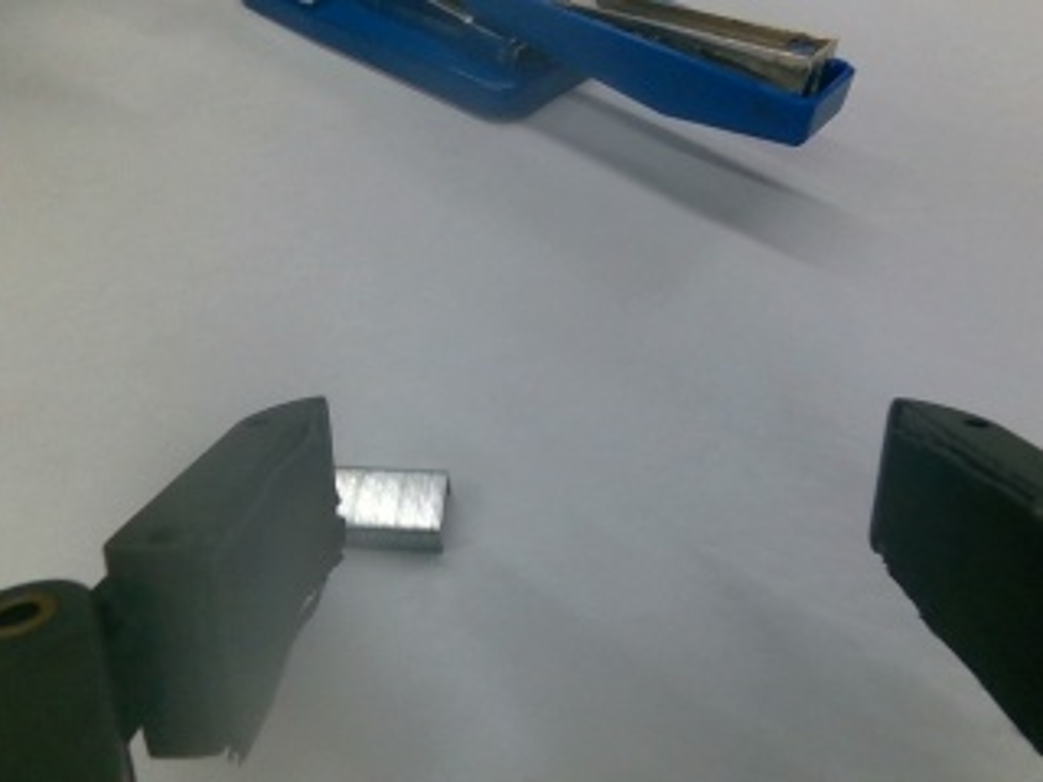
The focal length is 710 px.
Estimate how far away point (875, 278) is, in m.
0.173
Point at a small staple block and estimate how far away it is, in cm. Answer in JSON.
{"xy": [396, 506], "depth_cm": 12.9}
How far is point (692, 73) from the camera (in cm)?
17.1
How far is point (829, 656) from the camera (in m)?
0.118
